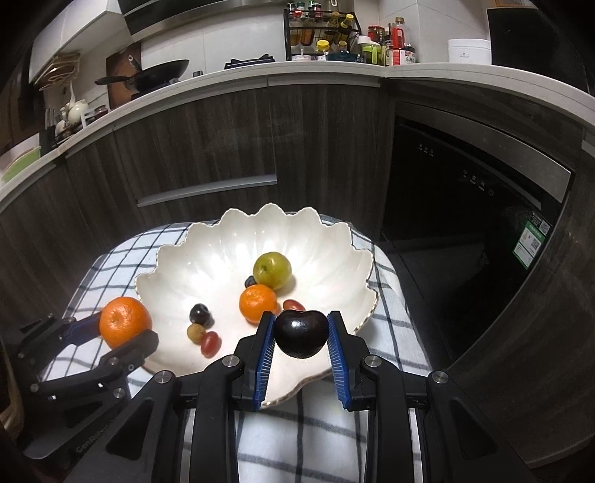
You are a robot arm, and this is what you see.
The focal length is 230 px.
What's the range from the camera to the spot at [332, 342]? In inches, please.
The camera is 3.9 in from the spot at [332, 342].
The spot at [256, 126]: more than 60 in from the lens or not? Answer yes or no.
No.
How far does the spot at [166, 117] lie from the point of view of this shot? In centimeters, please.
55.8 cm.
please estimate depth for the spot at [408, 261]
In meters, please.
It's about 0.697 m away.
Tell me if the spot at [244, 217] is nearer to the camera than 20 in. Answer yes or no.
Yes.
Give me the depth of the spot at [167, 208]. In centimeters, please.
The depth is 78.0 cm.
